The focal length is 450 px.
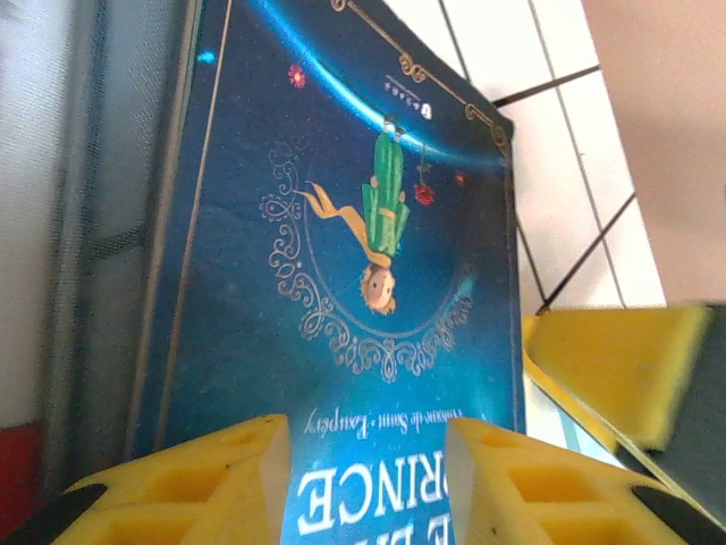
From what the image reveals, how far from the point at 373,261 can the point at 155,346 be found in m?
0.063

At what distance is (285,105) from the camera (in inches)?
4.42

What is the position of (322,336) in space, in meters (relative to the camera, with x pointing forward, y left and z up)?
(0.113, 0.010, -0.015)

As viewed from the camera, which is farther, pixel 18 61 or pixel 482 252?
pixel 482 252

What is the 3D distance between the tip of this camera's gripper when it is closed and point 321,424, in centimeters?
2.0

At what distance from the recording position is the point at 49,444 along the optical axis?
7.9 cm

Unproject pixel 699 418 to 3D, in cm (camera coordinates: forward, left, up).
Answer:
(9.6, -7.3, -3.1)

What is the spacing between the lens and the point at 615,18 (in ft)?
1.124

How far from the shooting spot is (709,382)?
96 millimetres

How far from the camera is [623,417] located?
0.102m

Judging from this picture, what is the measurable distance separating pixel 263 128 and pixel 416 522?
0.377 ft

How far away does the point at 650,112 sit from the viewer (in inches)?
13.90

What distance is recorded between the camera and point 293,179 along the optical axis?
112 mm

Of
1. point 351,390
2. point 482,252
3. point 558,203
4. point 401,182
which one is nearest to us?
point 351,390

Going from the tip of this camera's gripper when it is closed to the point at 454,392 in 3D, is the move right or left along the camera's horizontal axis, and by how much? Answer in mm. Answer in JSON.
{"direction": "right", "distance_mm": 29}

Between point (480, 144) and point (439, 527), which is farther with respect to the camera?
point (480, 144)

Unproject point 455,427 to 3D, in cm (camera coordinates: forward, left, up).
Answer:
(8.6, -1.8, -2.9)

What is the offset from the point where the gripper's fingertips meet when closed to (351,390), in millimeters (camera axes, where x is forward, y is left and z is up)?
(24, 4, 4)

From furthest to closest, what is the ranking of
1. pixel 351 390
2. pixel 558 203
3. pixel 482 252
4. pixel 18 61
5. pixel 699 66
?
pixel 699 66 → pixel 558 203 → pixel 482 252 → pixel 351 390 → pixel 18 61

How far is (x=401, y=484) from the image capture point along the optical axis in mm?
126

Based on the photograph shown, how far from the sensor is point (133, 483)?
6.5cm

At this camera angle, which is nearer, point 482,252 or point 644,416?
point 644,416

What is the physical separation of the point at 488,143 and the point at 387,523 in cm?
14.2

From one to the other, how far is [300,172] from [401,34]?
0.222 feet

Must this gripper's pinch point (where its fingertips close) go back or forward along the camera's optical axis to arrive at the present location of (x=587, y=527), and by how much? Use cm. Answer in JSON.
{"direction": "back", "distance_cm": 3.5}

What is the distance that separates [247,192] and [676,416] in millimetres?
108

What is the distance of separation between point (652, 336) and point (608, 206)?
233 mm
